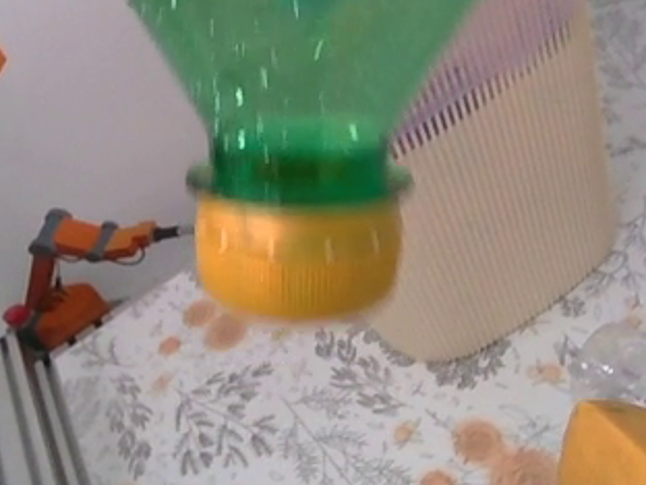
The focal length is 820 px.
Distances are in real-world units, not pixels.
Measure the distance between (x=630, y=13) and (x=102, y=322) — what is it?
60.8cm

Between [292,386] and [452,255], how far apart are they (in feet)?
0.61

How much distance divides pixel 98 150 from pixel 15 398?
24.0cm

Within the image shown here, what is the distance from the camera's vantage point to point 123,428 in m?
0.67

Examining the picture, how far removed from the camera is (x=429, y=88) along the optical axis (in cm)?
43.4

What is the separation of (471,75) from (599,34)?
0.41 m

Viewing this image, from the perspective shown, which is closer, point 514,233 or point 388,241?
point 388,241

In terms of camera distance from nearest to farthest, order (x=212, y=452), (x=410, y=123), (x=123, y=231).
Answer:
(x=410, y=123)
(x=212, y=452)
(x=123, y=231)

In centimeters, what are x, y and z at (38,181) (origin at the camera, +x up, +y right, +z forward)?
(5.7, -26.8, 75.1)

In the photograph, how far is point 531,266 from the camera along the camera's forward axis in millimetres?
563

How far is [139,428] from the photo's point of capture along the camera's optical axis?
2.188ft

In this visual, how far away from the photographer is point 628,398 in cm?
53.0

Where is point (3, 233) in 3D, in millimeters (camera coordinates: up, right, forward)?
(8, -304, 760)

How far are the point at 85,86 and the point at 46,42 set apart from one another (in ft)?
0.18

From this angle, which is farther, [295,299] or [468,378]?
[468,378]

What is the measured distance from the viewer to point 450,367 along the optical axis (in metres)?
0.60

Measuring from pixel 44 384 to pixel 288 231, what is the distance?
2.299 ft

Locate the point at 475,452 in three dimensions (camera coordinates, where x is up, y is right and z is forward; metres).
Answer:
(-0.133, 0.097, 0.549)

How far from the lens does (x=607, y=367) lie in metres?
0.54

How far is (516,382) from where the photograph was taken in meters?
0.57

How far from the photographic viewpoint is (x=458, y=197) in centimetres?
49.3

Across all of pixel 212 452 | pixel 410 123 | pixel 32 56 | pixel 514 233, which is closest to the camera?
pixel 410 123

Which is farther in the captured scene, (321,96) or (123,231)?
(123,231)
